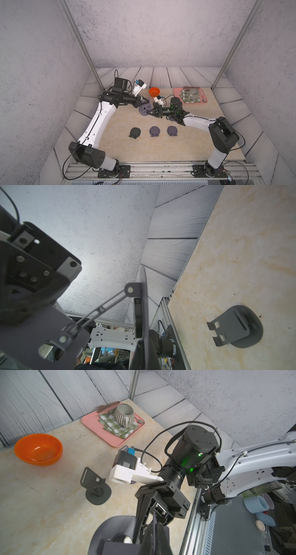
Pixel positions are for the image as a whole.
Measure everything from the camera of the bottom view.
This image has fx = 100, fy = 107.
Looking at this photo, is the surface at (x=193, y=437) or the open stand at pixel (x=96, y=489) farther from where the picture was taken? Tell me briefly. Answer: That's the open stand at pixel (x=96, y=489).
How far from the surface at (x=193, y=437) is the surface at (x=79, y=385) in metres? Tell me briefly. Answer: I'd say 0.540 m.
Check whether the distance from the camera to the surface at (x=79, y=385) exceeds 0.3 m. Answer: yes
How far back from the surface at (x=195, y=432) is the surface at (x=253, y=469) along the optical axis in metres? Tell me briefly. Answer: Approximately 0.066 m.
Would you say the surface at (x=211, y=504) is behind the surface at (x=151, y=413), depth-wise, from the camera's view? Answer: no
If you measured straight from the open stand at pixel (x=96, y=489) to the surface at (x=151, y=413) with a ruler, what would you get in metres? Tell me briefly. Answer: About 0.644 m, straight-line.
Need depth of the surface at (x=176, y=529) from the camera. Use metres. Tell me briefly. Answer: About 0.451 m from the camera.
